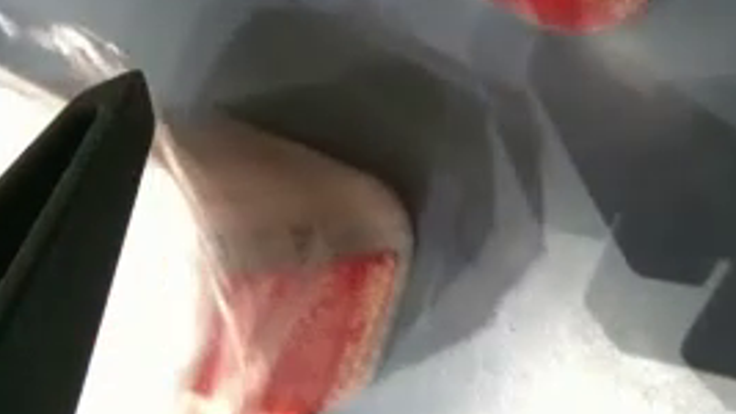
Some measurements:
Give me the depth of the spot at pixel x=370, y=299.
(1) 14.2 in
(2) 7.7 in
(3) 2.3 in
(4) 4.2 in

2

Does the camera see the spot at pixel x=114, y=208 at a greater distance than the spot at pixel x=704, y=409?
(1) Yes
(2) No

2

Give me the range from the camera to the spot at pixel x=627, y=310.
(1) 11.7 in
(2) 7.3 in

2

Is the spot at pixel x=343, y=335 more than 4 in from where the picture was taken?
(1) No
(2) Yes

2

